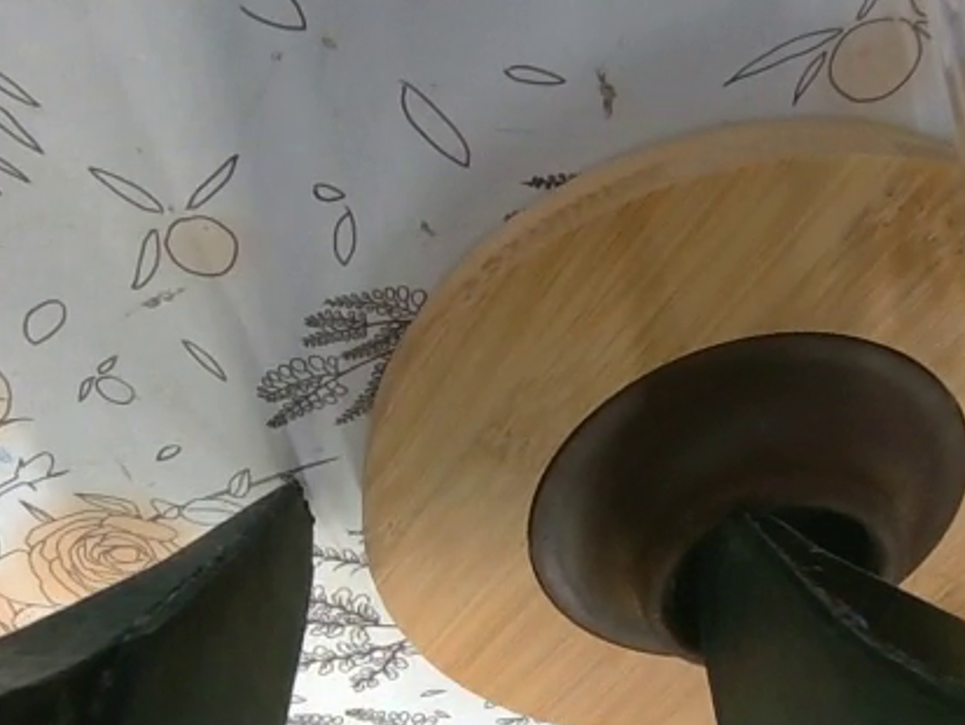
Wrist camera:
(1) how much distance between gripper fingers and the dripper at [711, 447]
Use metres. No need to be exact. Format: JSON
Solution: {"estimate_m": 0.04}
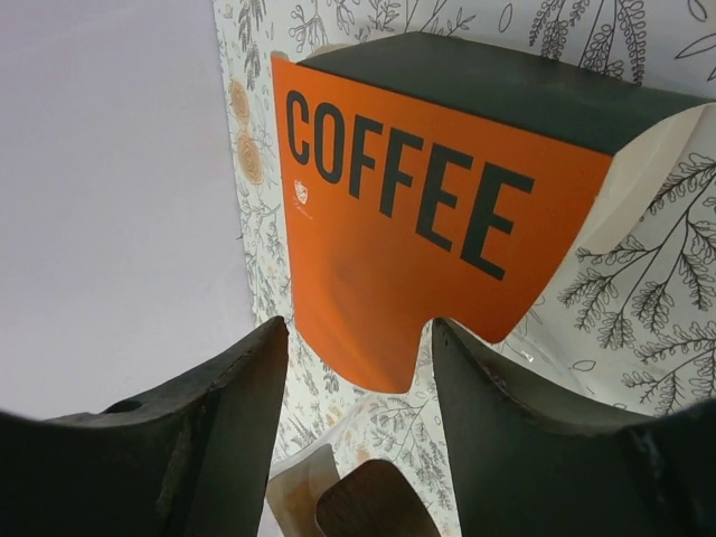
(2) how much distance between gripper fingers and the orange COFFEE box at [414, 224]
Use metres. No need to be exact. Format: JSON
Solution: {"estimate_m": 0.05}
